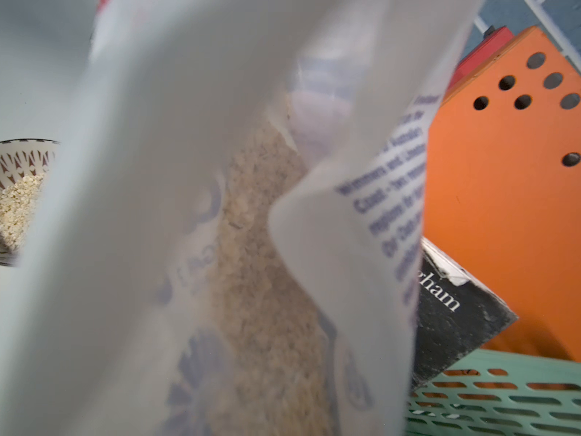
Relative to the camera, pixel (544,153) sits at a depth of 169 mm.
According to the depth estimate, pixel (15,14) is 294 mm from the camera.
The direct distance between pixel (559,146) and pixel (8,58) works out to 524 mm.
